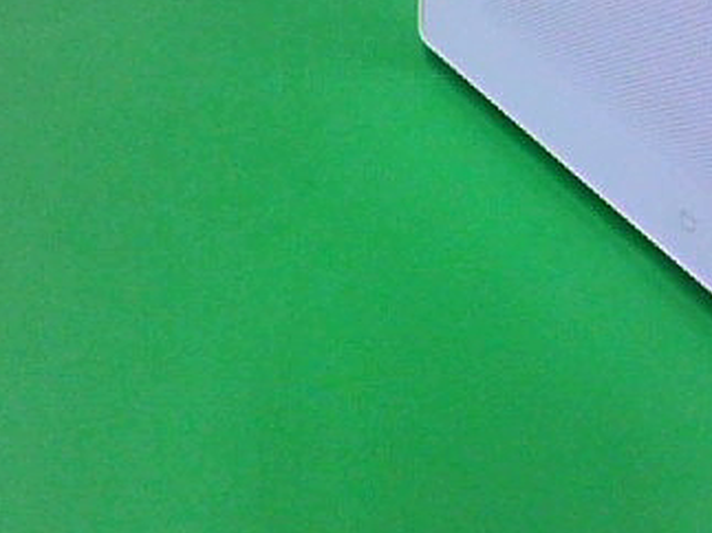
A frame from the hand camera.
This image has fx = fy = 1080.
(1) How far away does point x=5, y=461 sit from the point where this was shot? In cm, please. A rough figure will do. Just the number.
Solution: 40
(2) Let me know the depth of point x=673, y=448. In cm, please. A rough figure will do. Just the number.
Solution: 39
(3) What distance separates point x=367, y=373 from the camera? In cm, please. A rough figure will do. Just the number.
Solution: 42
(4) What distance is point x=157, y=441 from the camera at? In cm, please. A rough figure will do. Just the number.
Solution: 40
